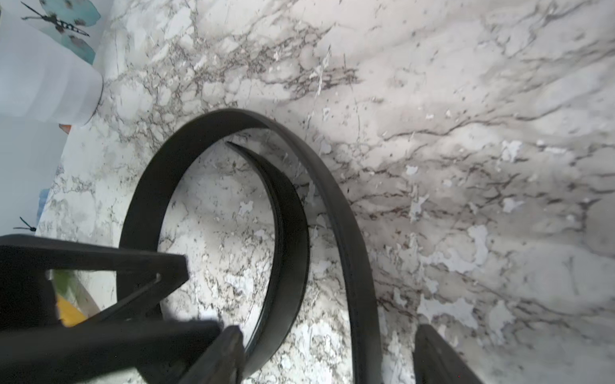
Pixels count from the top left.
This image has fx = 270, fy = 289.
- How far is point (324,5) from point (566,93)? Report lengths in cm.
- 17.5 cm
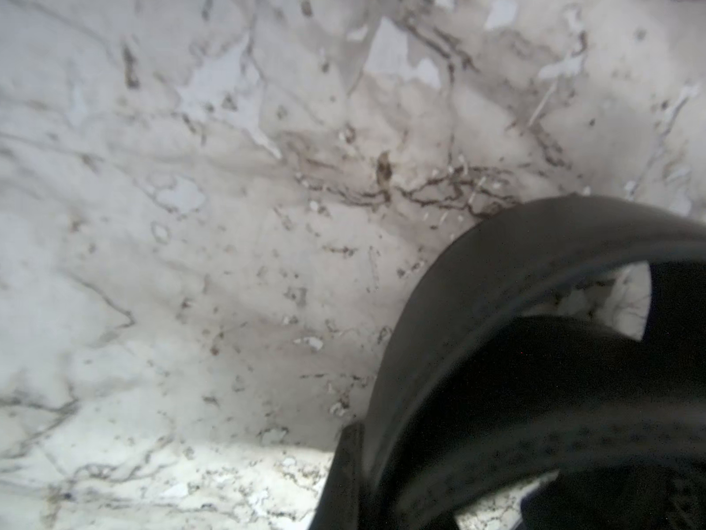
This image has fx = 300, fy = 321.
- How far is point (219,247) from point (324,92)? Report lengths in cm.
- 4.0 cm
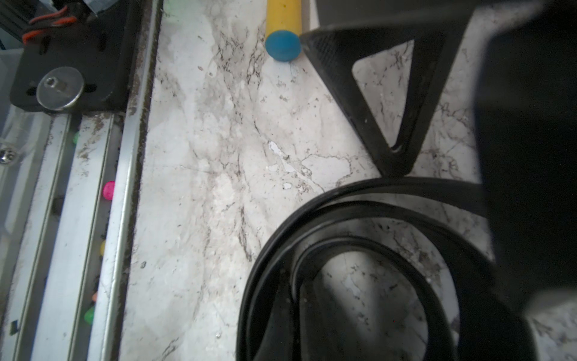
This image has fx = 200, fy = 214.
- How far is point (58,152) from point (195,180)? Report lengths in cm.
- 9.1 cm
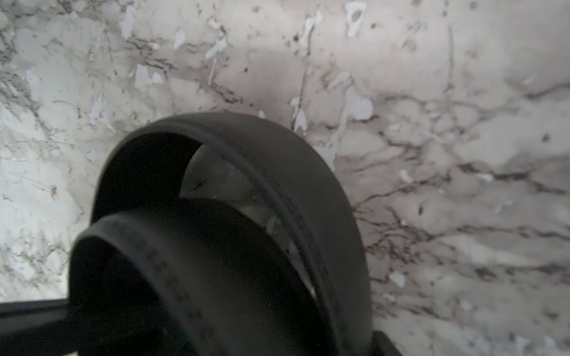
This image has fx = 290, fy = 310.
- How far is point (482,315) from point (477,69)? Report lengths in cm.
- 6.5 cm
